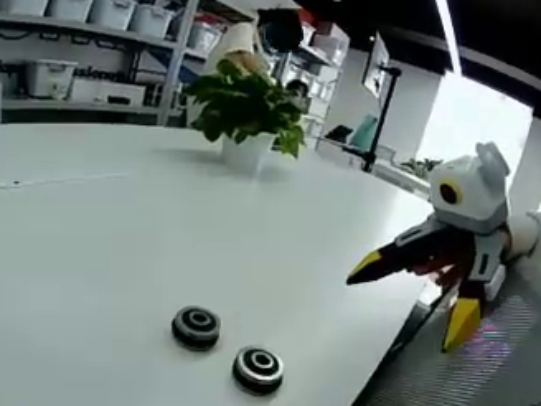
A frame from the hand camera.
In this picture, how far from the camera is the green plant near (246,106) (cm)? The camera is 94.5 centimetres from the green plant near (246,106).
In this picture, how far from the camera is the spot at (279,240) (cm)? The camera is 58.8 centimetres from the spot at (279,240).
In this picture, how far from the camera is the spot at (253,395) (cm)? The camera is 24.8 centimetres from the spot at (253,395).
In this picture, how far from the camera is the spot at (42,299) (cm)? The camera is 26.9 centimetres from the spot at (42,299).
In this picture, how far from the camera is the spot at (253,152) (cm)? The camera is 100.6 centimetres from the spot at (253,152).
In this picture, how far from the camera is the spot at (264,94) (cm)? The camera is 95.0 centimetres from the spot at (264,94).
